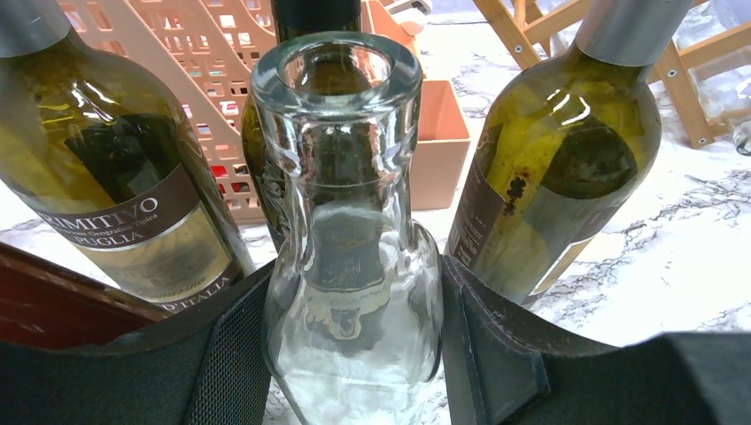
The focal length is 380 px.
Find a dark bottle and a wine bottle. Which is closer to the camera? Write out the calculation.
Dark bottle: pixel (304, 17), depth ≈ 11.4 cm
Wine bottle: pixel (105, 166), depth ≈ 14.7 cm
Depths: 11.4 < 14.7
Closer to the camera: dark bottle
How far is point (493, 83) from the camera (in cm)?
50.1
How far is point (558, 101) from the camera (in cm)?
14.8
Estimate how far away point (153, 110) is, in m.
0.157
